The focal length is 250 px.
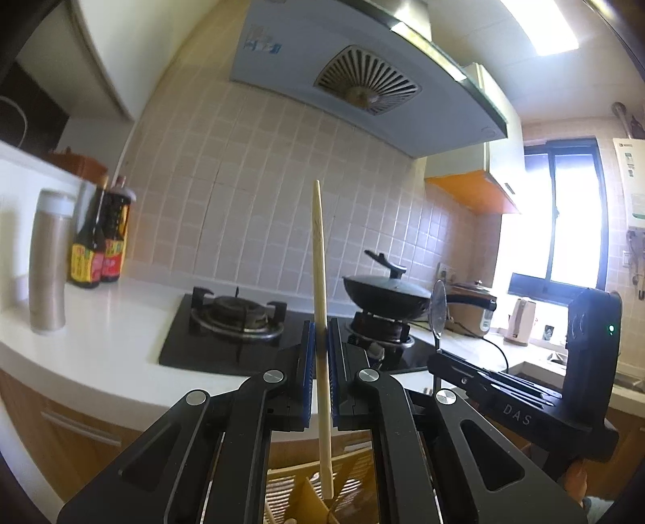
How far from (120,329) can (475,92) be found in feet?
3.467

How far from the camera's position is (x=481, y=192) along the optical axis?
0.994m

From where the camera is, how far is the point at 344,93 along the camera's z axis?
71.1 centimetres

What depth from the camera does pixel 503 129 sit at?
0.589 meters

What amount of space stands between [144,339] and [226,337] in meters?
0.161

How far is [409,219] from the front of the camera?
107.9 centimetres

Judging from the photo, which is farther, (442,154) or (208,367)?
(442,154)

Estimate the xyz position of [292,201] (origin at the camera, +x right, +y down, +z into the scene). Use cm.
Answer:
(-10.4, -23.0, 84.4)

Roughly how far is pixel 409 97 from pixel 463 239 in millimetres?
912

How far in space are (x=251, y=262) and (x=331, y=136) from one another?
0.567 meters

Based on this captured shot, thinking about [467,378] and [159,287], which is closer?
[467,378]

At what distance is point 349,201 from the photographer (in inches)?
36.95

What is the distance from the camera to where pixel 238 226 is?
0.778 meters

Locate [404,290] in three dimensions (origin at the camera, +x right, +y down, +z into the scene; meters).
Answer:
(0.212, 0.060, 0.608)

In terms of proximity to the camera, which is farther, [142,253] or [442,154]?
[442,154]

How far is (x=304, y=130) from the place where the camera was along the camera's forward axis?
2.702ft

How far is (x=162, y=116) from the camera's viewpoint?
59.8 cm

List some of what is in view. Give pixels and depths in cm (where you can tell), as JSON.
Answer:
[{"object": "slatted yellow basket", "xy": [282, 488]}, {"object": "chopstick", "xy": [319, 258], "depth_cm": 14.3}]
